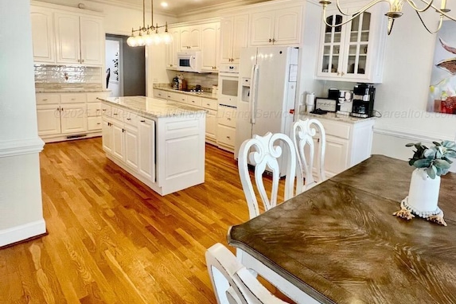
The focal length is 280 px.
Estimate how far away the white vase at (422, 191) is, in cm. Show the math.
Edges: (423, 170), (423, 213)
Physical size ≈ 19.8 cm
Size in the image = 213 - 170 = 43 px
Distance = focal length * physical size / size in the image = 280 * 19.8 / 43 = 128.9 cm
